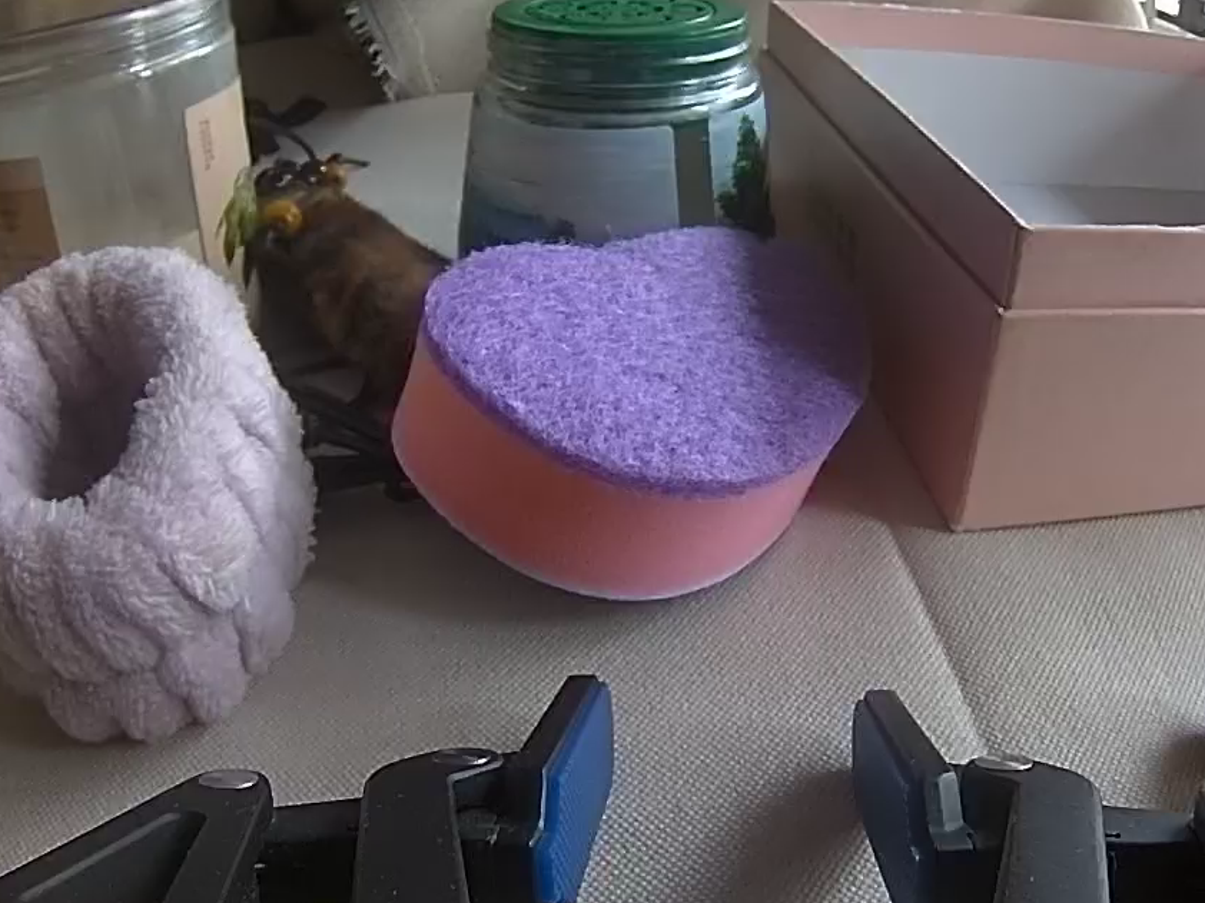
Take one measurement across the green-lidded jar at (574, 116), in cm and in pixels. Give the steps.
True span ≈ 7.3 cm
Edge pixels: (471, 123), (763, 105)
Apparent span = √((763 - 471)² + (123 - 105)²) = 293 px
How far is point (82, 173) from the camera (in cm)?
19.7
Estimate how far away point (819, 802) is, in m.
0.16
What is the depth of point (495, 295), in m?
0.19
